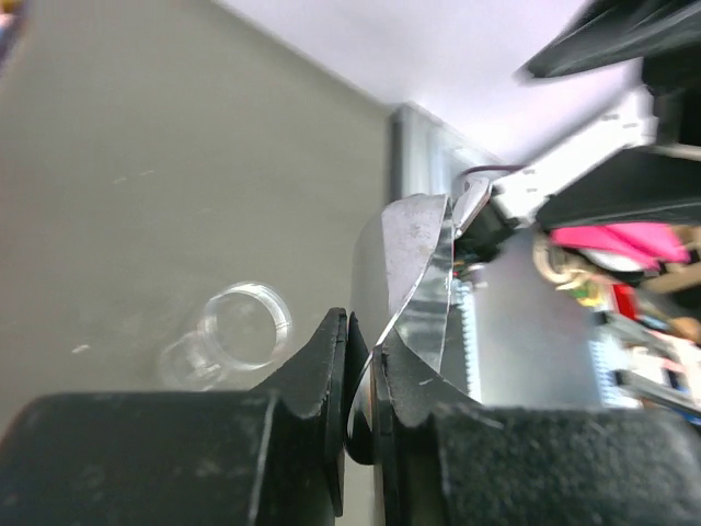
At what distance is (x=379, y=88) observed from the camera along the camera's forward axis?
29.93 inches

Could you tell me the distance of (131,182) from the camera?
42.7 centimetres

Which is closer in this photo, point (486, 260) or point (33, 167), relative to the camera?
point (33, 167)

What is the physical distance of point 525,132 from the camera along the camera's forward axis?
2.724 ft

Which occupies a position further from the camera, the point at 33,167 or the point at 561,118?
the point at 561,118

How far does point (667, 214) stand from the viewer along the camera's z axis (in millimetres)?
182

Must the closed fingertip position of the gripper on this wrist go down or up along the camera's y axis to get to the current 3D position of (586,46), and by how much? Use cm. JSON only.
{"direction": "up", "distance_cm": 9.5}

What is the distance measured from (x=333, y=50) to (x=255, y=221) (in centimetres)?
37.7

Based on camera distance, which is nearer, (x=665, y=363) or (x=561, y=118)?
(x=561, y=118)

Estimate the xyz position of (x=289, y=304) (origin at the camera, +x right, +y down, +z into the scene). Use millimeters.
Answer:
(-74, 45, 477)

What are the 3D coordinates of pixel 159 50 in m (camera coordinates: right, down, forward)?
(-0.238, -0.257, 0.513)

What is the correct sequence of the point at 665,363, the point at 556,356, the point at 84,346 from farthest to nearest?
the point at 665,363, the point at 556,356, the point at 84,346

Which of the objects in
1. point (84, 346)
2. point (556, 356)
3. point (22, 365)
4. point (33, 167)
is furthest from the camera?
point (556, 356)

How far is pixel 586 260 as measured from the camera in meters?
0.861

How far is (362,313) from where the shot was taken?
0.129 meters

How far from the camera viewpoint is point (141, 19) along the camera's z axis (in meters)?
0.516

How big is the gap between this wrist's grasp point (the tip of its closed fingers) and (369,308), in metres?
0.022

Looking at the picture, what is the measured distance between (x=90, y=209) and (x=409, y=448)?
1.447 feet

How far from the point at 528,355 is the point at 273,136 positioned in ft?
1.696

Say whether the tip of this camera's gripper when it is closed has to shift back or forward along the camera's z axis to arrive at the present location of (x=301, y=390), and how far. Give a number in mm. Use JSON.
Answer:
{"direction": "back", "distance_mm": 70}

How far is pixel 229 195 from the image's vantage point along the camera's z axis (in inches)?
19.26

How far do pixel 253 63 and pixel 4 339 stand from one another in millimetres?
457

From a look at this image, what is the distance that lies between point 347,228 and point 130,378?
317 mm

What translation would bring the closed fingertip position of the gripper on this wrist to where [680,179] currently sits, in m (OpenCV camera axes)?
(0.142, -0.056, 0.038)

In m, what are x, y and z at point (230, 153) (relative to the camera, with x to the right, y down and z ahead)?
(-0.151, -0.132, 0.514)

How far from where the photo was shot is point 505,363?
2.136ft

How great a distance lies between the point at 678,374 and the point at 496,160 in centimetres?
60.2
